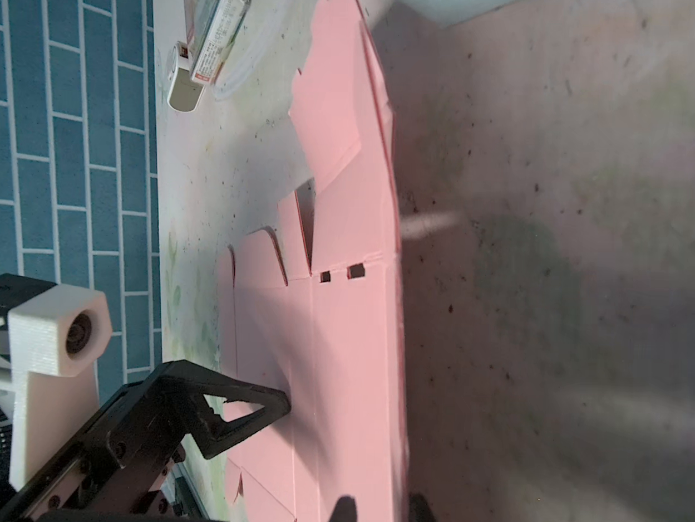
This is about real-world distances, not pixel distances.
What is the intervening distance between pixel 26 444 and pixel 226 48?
0.288 m

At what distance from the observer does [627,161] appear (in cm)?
9.0

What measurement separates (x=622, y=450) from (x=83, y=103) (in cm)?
77.3

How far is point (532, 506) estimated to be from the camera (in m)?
0.106

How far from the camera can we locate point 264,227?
0.274 meters

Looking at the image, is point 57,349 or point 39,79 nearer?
point 57,349

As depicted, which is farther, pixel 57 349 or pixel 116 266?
pixel 116 266

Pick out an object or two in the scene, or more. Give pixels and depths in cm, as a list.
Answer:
- box (340, 326): 16.5 cm

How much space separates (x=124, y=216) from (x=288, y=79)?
1.769 ft

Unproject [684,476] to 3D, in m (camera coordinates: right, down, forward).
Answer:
(0.077, 0.046, 0.077)

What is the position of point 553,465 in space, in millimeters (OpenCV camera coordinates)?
(60, 56, 101)

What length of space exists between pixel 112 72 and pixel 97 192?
180 mm

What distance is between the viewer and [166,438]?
0.244 metres

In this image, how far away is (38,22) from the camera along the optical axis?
611mm

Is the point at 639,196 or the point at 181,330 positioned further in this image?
the point at 181,330

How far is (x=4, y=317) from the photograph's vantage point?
0.543ft

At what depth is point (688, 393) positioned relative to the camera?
0.077m

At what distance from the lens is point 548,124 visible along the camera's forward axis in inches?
4.23
